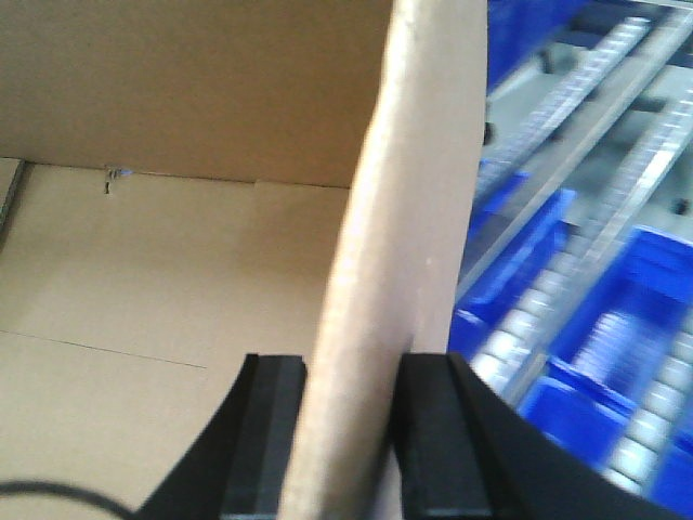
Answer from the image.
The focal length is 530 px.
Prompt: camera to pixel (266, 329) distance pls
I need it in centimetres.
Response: approximately 32.8 cm

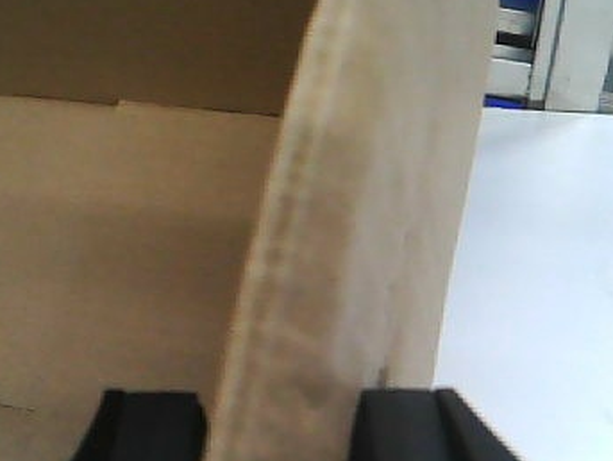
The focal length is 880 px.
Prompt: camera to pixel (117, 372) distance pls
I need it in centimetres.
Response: approximately 34.7 cm

